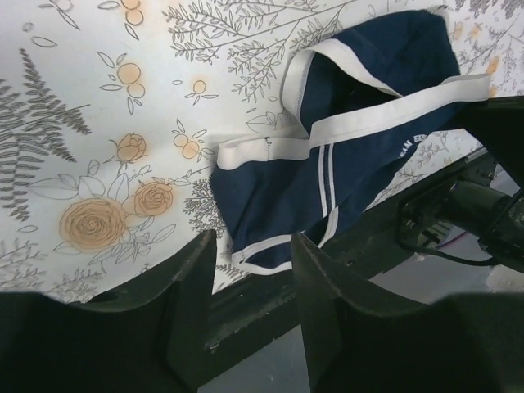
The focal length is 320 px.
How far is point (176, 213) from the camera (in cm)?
23.6
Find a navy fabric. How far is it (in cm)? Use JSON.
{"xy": [268, 200], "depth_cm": 24.8}
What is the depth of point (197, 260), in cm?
10.7
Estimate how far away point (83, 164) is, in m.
0.189
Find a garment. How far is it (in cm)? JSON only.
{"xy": [368, 92], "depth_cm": 24.2}
